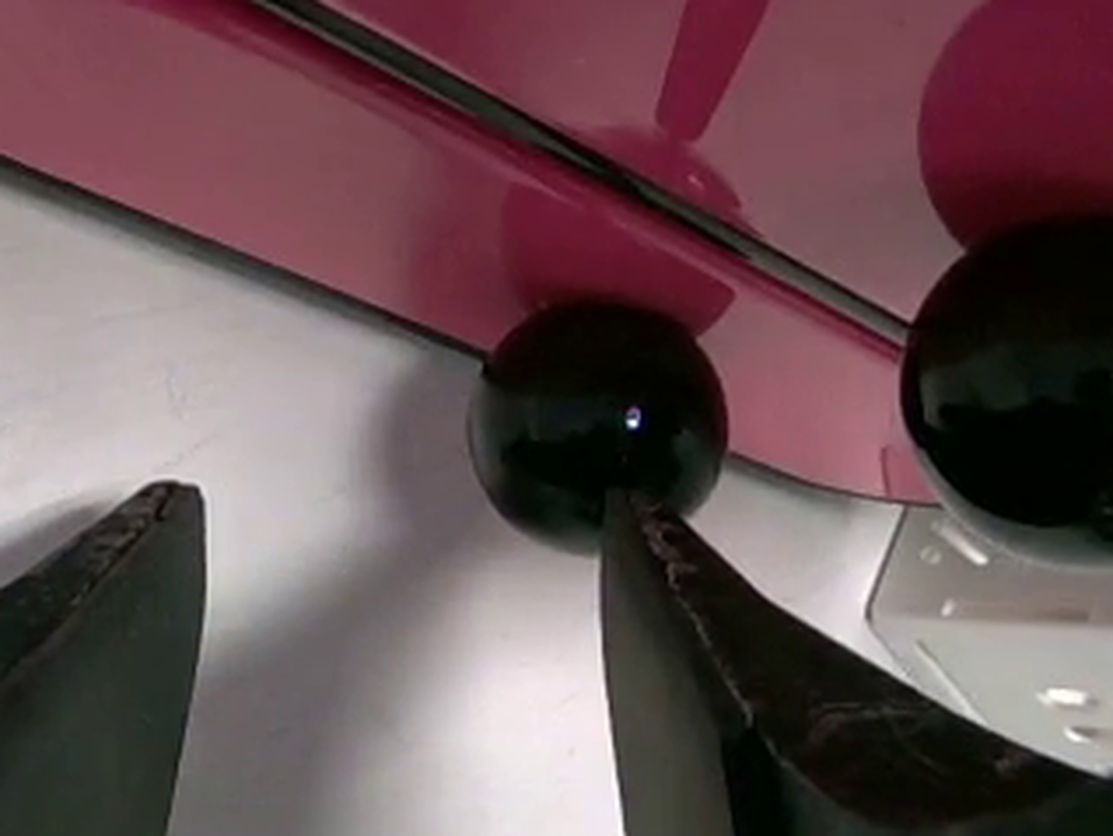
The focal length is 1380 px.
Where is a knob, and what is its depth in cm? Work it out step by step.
Location: (1097, 386)
Edges: (1099, 222), (1099, 564)
Apparent size = 564 - 222 = 342 px
Actual size ~ 2.9 cm
Depth = focal length * actual size / apparent size = 1380 * 2.9 / 342 = 11.7 cm
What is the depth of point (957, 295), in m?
0.114
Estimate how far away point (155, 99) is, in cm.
12.5
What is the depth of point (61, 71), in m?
0.123
